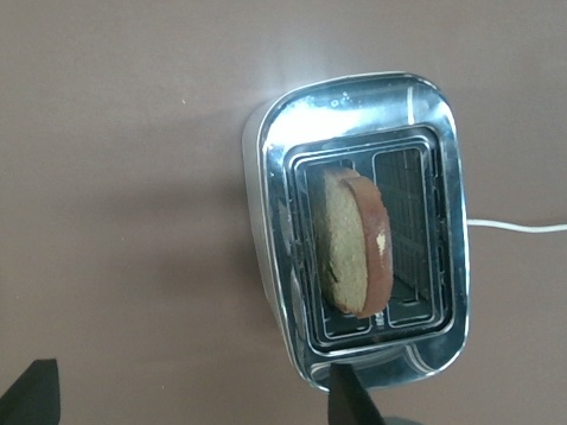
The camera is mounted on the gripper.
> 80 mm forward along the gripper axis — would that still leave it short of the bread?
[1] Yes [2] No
1
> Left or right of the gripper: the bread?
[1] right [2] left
1
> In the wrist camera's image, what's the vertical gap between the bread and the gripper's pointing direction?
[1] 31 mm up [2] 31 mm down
1
